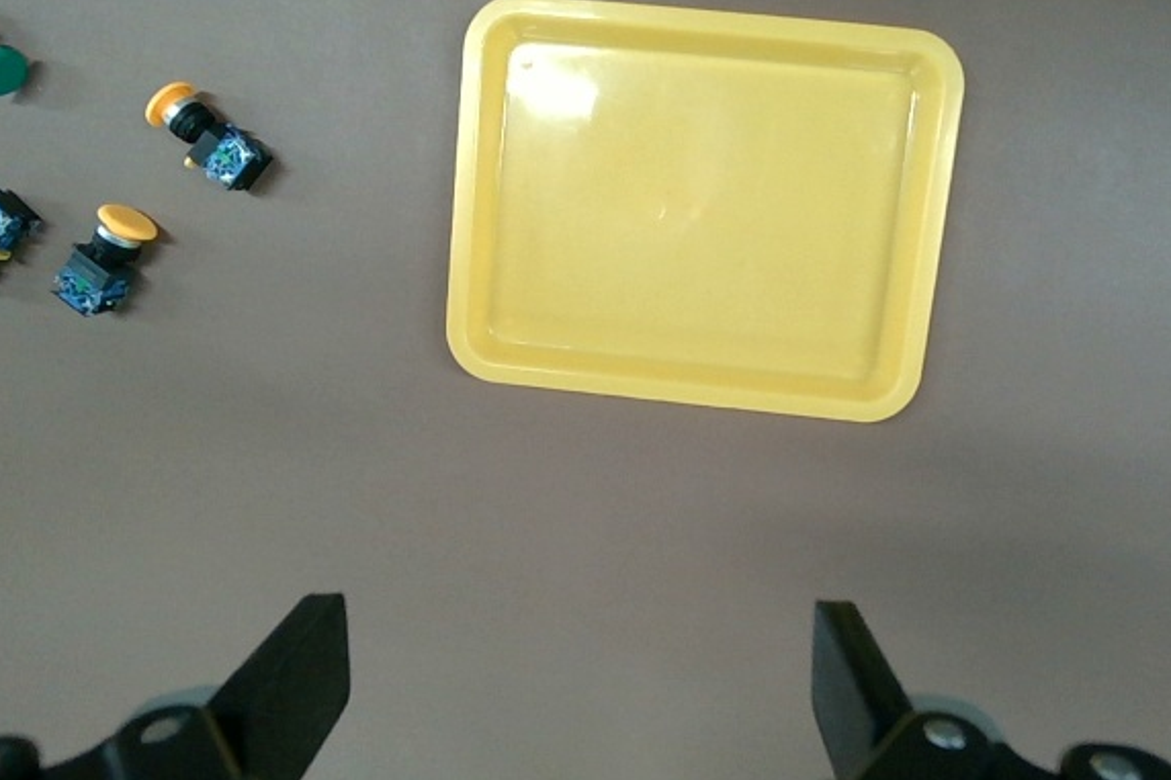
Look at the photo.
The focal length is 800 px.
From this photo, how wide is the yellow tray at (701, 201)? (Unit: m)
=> 0.334 m
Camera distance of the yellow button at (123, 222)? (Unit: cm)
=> 56.6 cm
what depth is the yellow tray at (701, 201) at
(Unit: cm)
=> 56.6 cm
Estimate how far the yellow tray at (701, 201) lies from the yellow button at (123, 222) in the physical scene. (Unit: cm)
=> 41.6 cm
